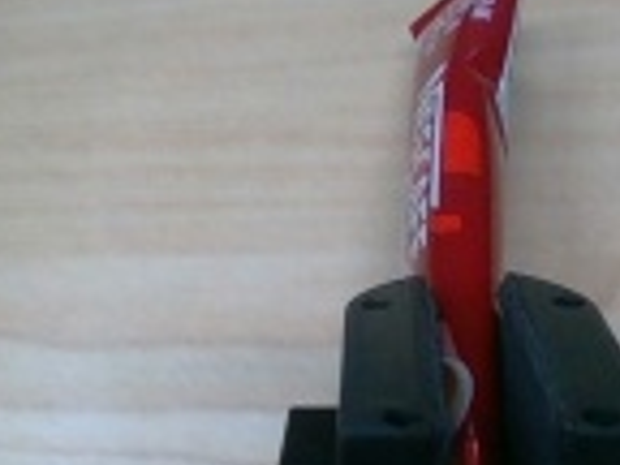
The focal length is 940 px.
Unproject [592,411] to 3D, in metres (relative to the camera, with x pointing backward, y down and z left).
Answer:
(-0.076, 0.015, -0.024)

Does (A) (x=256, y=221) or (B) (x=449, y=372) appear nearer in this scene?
(B) (x=449, y=372)

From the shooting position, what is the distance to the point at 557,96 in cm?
17.6

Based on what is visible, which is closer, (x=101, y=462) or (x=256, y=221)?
(x=101, y=462)

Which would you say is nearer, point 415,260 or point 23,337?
point 415,260

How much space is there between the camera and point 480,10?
16.4cm

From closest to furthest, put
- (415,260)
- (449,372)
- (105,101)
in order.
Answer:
1. (449,372)
2. (415,260)
3. (105,101)

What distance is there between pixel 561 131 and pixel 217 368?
2.96 inches

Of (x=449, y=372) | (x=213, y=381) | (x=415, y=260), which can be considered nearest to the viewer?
(x=449, y=372)

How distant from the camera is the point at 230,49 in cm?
20.1

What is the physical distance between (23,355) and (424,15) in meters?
0.10

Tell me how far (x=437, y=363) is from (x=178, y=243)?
9.1 cm

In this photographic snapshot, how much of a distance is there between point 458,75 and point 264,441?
2.54 inches

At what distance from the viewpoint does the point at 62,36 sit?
0.21 meters

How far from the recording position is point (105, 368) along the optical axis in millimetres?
158

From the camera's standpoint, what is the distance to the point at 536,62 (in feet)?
0.60

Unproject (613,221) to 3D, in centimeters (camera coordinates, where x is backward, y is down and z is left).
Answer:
(-15.6, -0.2, -5.1)

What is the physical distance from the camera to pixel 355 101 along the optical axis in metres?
0.18

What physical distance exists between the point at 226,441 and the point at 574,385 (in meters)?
0.08

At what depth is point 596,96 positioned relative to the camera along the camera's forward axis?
0.17m

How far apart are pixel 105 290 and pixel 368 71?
0.07 m

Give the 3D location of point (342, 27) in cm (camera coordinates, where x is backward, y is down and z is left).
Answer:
(-19.9, -4.2, -0.7)

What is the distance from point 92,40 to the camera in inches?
8.33
